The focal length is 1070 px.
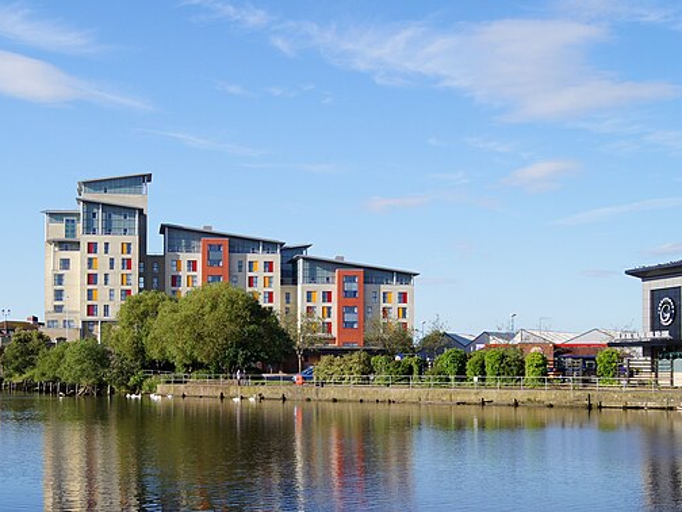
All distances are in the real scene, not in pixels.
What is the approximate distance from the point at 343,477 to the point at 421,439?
1635 centimetres

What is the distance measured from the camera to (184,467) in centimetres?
4752

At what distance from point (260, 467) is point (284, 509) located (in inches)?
443

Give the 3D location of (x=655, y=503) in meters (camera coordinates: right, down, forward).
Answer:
(11.16, 8.78, 38.68)

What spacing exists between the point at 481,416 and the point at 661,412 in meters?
13.5

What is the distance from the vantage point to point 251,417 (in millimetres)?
78421

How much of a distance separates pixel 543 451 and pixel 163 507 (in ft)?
78.1

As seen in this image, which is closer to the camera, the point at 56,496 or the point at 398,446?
the point at 56,496

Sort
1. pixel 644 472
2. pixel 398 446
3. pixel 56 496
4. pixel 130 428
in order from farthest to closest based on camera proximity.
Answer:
pixel 130 428 > pixel 398 446 > pixel 644 472 > pixel 56 496

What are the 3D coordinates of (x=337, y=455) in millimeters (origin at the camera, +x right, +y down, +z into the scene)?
(-176, 9803, 52412)

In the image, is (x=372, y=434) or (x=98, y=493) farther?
(x=372, y=434)

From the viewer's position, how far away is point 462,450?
54985mm

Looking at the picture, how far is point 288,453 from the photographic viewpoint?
5385 cm

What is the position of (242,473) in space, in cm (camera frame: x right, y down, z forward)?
(-425, 940, 4592)

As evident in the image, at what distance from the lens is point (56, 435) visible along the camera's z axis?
65.3 metres

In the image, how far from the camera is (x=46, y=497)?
129 ft

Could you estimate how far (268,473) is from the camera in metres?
45.9

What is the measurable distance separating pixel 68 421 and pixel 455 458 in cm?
3549

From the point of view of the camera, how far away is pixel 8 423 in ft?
250

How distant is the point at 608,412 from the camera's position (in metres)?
80.0

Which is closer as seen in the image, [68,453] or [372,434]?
[68,453]

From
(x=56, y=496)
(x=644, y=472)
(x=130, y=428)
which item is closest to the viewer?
(x=56, y=496)

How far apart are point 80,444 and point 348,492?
2340 centimetres
